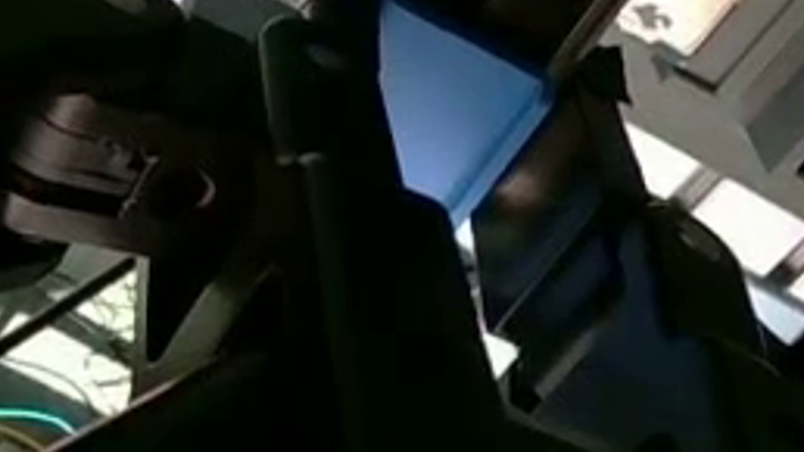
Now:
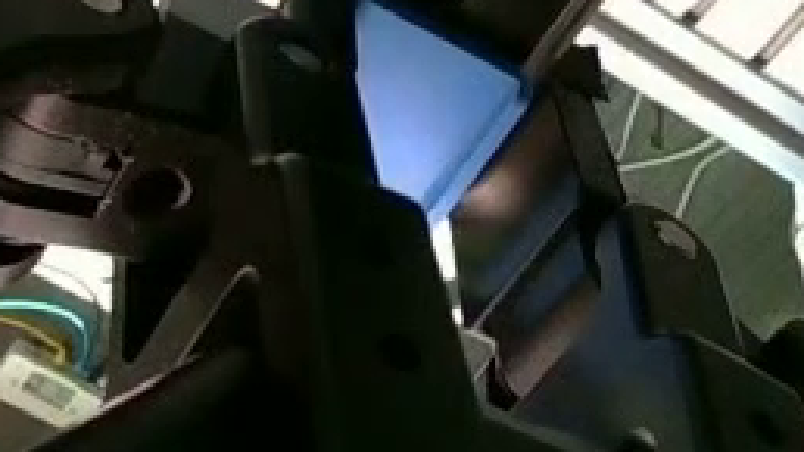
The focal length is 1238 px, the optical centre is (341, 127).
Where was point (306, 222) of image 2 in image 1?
on the gripper
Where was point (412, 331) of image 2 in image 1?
on the gripper
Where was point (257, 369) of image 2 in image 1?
on the gripper
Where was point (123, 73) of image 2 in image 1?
on the gripper
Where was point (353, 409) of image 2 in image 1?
on the gripper
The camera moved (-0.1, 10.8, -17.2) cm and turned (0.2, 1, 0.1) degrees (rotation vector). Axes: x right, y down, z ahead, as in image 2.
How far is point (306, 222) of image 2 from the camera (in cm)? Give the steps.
Same point in image 1: it moves with the camera, so can't triangulate
Depth by eye ≈ 9.1 cm
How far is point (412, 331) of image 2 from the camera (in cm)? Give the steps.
Same point in image 1: it moves with the camera, so can't triangulate
Depth by eye ≈ 8.6 cm
